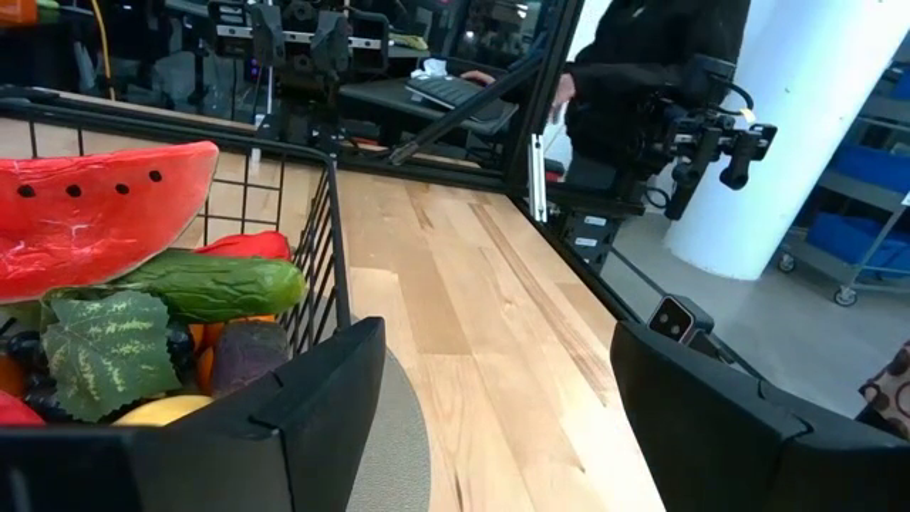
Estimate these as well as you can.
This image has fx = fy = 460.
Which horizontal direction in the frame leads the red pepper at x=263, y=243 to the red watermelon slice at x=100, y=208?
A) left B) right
A
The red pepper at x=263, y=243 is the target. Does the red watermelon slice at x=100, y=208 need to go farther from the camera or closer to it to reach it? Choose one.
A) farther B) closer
A
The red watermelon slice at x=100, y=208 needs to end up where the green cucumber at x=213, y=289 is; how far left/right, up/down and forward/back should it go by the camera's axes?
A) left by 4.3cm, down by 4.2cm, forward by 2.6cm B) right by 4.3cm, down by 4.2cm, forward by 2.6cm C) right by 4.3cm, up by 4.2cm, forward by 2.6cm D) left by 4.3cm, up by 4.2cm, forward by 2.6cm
B
